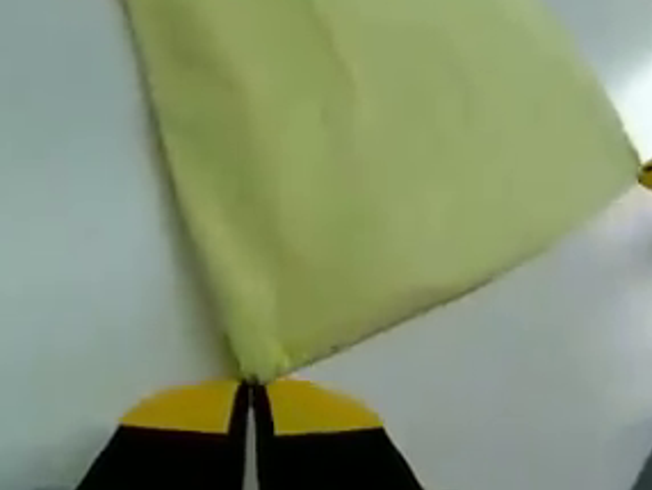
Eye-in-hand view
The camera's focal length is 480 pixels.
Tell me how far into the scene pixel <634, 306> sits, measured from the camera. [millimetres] Roughly 277 mm from the viewpoint.
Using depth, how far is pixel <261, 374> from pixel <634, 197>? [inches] Best guess: 13.5 in.
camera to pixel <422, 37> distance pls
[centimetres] 22.8 cm, roughly.
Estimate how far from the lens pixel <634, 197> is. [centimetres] Looks like 33.5 cm.
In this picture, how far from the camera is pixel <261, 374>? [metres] It's 0.131 m away.
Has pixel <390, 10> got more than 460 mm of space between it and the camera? No
